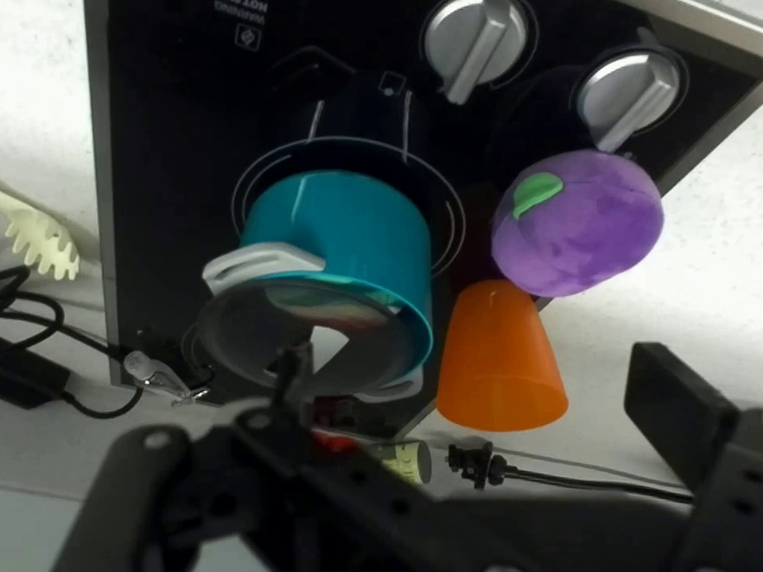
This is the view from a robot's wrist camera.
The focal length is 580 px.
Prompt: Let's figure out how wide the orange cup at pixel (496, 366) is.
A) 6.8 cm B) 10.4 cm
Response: A

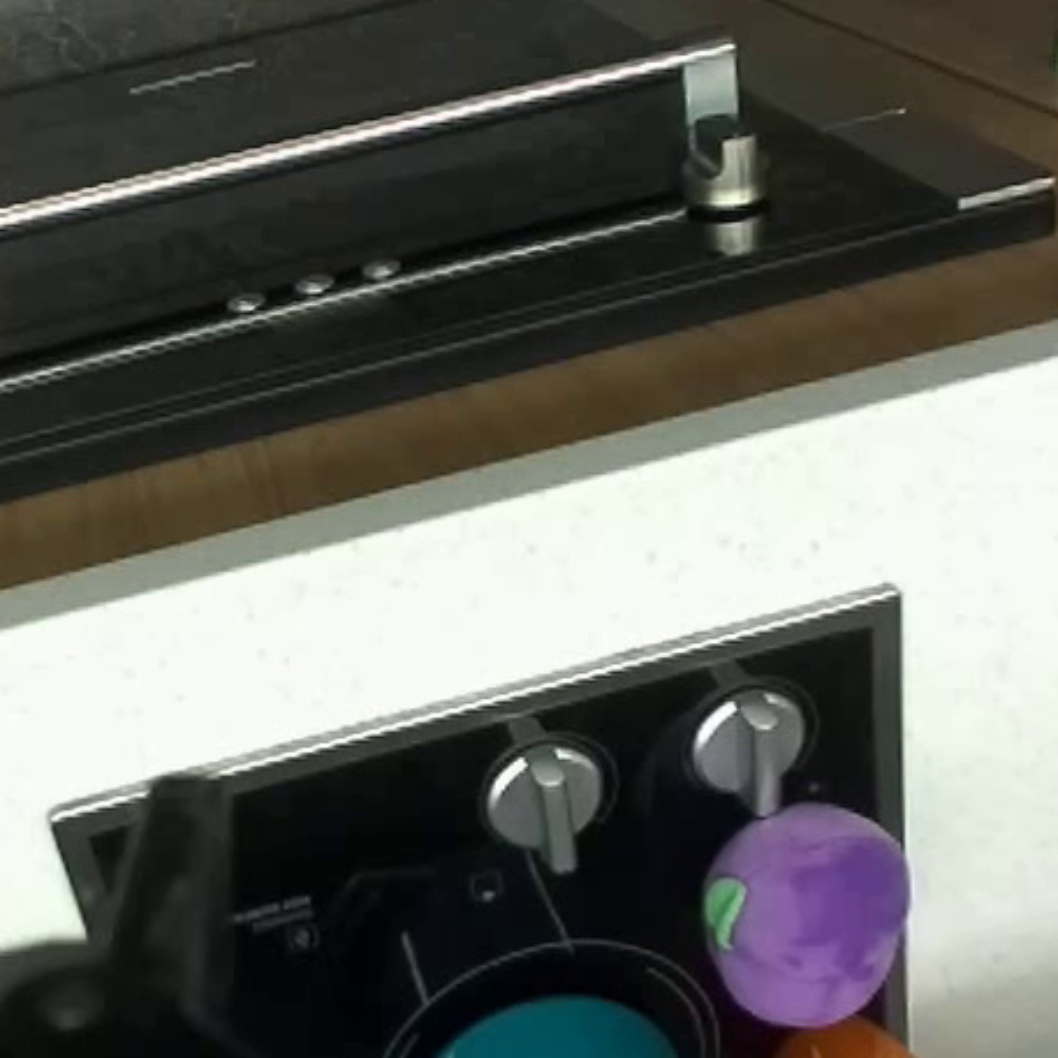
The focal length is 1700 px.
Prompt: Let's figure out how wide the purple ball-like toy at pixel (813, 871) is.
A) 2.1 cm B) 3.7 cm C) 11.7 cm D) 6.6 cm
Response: D

